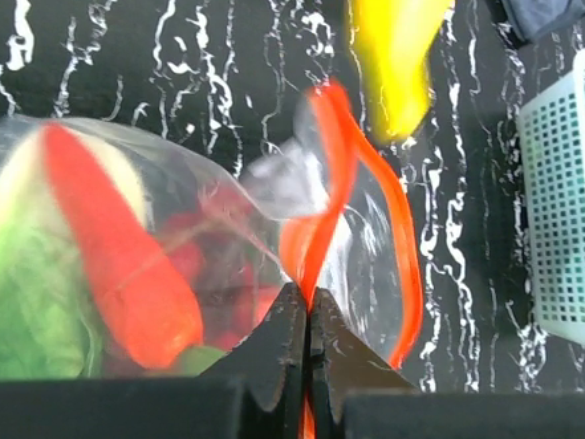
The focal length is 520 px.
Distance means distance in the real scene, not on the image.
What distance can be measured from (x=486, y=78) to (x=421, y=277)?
272 mm

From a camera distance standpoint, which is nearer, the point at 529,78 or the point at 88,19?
the point at 88,19

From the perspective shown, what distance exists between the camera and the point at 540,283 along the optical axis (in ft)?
1.946

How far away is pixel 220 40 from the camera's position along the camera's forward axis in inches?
16.92

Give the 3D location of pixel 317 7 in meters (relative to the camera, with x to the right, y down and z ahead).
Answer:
(0.024, -0.200, 0.489)

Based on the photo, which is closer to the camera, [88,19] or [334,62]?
[88,19]

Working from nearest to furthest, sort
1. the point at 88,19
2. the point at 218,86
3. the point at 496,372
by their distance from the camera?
the point at 88,19 < the point at 218,86 < the point at 496,372

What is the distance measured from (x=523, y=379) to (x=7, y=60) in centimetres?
58.6

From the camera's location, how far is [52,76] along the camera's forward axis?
0.357m

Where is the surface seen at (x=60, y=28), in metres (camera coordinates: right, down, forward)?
(-0.159, -0.131, 0.364)

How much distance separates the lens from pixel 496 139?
61.1cm

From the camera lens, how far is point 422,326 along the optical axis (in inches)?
19.95

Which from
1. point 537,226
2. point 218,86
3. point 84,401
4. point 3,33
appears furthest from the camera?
point 537,226

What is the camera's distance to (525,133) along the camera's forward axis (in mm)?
616

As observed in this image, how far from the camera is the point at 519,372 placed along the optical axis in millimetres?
578

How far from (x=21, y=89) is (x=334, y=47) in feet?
0.901

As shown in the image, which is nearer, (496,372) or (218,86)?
(218,86)

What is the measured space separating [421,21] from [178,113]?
0.803 feet

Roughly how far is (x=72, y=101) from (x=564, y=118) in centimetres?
48.8

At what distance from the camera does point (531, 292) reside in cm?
60.8

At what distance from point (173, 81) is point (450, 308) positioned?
34.9cm

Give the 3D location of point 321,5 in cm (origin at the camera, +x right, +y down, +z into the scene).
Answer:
(2.8, -20.2, 49.2)

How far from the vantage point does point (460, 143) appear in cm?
57.4
